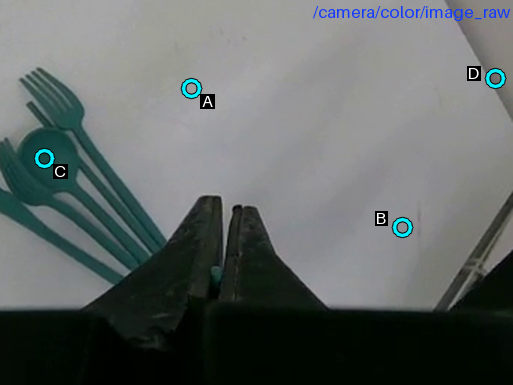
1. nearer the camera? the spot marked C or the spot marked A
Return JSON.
{"answer": "spot marked C"}
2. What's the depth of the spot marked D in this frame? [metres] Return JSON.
{"answer_m": 0.699}
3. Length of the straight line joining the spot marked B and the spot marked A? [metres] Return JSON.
{"answer_m": 0.251}
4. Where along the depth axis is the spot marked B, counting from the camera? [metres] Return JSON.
{"answer_m": 0.576}
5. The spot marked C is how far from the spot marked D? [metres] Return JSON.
{"answer_m": 0.542}
